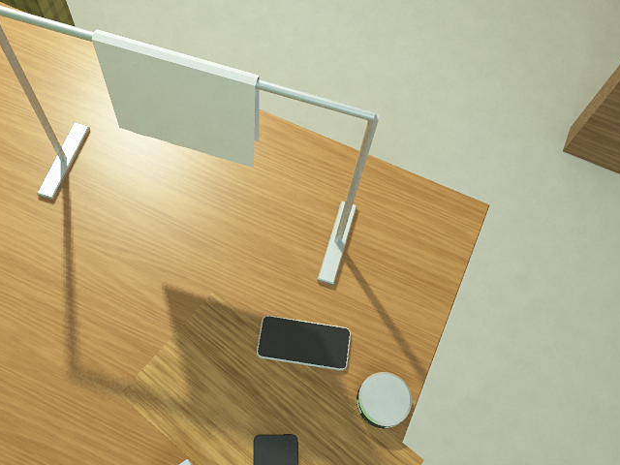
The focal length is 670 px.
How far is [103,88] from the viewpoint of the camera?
1295mm

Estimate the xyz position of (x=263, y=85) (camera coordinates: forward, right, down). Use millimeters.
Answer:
(833, -58, -183)

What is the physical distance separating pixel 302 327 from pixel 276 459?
0.215m

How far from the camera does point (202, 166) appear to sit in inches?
48.91

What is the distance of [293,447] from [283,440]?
0.060ft

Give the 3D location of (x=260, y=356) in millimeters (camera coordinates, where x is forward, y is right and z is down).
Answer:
(1097, -82, 203)

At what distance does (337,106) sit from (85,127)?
0.616 metres

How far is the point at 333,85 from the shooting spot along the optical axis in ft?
8.144

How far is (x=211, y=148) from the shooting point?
3.265 ft

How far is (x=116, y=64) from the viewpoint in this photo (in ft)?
2.867

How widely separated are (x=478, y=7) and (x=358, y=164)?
2.029 metres

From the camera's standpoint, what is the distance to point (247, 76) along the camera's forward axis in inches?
32.72

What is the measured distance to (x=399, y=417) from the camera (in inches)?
41.28

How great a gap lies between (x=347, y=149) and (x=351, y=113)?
0.451 metres

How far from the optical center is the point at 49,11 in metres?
2.208

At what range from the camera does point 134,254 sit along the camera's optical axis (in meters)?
1.161

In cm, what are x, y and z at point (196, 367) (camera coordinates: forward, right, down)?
(108.9, -18.7, 22.1)

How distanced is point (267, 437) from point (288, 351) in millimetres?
141
